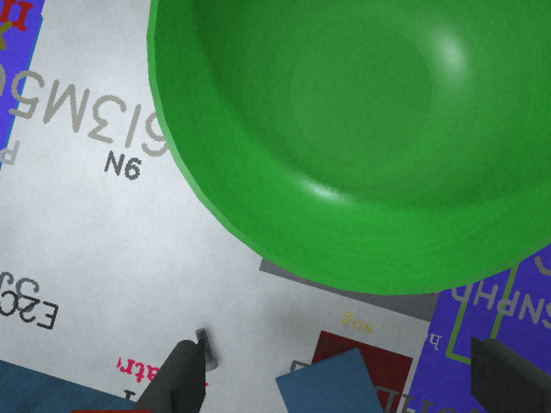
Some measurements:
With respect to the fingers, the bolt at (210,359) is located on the left.
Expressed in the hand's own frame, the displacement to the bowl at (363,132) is 2.5 centimetres right, 9.8 centimetres up and 7.9 centimetres forward.
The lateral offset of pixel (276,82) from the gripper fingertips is 2.4 centimetres left.
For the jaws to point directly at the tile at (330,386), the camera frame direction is down.
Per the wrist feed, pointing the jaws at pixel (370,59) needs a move up.
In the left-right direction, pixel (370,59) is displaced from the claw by 2.9 centimetres right.
